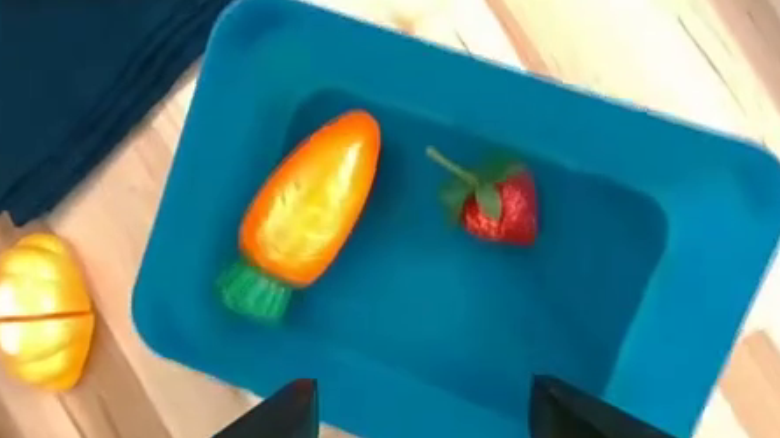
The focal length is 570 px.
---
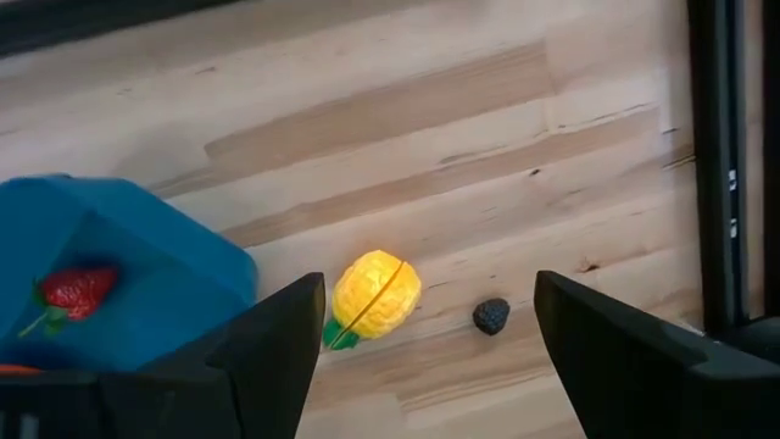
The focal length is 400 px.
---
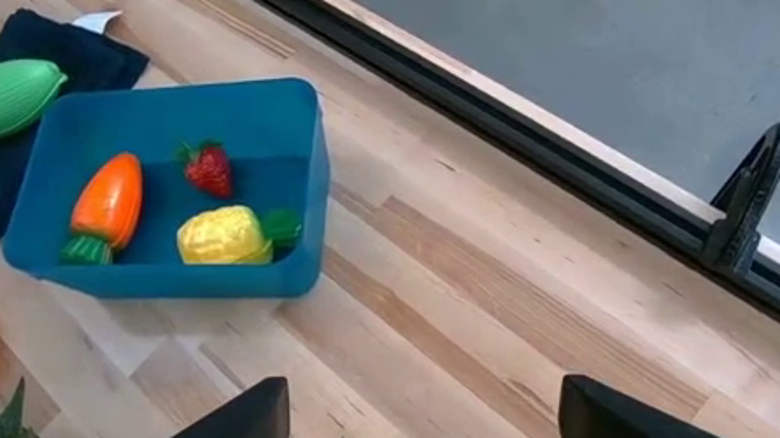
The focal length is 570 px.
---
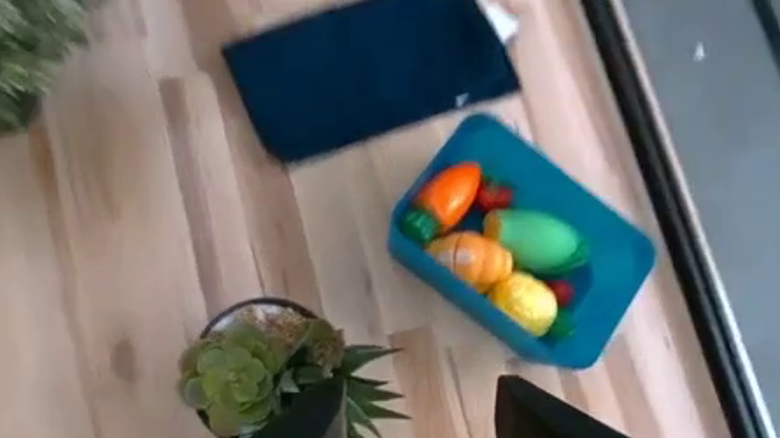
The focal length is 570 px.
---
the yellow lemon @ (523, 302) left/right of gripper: right
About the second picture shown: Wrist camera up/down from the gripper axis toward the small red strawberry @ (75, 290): down
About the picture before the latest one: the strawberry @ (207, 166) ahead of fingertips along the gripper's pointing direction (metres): 0.291
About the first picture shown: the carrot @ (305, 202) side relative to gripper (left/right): left
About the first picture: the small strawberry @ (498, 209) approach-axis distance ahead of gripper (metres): 0.109
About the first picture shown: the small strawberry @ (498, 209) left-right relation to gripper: right
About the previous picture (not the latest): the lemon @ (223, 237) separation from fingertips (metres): 0.254
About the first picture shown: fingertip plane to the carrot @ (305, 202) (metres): 0.110
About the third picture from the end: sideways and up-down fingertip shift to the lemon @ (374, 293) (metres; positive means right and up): [-0.024, -0.066]
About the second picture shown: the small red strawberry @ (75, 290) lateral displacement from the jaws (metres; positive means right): -0.196
